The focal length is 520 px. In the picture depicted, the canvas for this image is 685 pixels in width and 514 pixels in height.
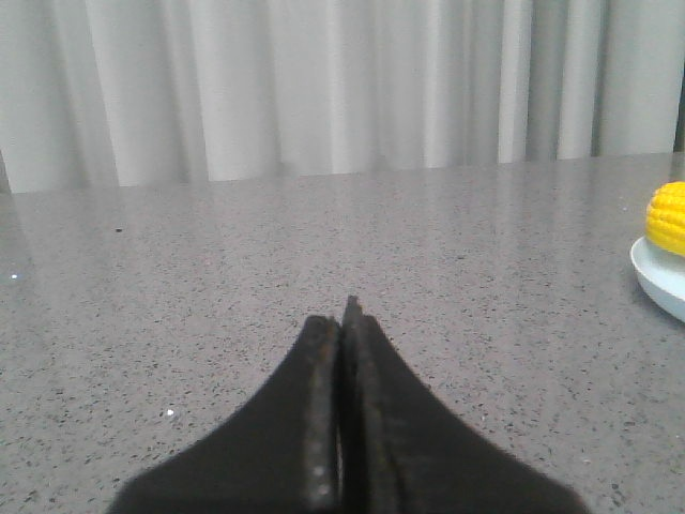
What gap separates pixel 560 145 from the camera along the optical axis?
2.462ft

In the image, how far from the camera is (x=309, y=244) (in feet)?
1.577

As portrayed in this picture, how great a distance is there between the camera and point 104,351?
32.5cm

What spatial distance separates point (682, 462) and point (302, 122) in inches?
23.98

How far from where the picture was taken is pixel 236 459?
6.4cm

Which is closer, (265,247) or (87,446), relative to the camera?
(87,446)

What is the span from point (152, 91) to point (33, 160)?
196mm

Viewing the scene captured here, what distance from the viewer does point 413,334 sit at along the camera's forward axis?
0.320m

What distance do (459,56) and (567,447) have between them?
584mm

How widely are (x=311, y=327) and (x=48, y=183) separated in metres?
0.769

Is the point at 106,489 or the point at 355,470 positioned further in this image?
the point at 106,489

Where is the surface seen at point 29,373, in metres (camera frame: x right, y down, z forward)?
(-0.182, 0.081, 0.307)

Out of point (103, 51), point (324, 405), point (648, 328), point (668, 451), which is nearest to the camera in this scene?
point (324, 405)

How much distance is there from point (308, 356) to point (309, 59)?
0.655 m

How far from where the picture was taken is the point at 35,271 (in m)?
0.463

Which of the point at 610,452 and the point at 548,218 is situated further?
the point at 548,218

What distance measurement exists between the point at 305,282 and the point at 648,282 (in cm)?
22.9

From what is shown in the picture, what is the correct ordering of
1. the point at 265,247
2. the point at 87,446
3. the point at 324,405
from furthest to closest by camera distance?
1. the point at 265,247
2. the point at 87,446
3. the point at 324,405

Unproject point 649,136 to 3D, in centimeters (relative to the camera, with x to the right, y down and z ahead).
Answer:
(42.8, -13.5, 74.2)

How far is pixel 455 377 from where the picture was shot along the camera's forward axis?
0.277 meters

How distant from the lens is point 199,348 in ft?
1.052

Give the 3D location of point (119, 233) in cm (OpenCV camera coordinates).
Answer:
(-23.4, 0.1, 55.1)

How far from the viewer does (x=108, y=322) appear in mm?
361
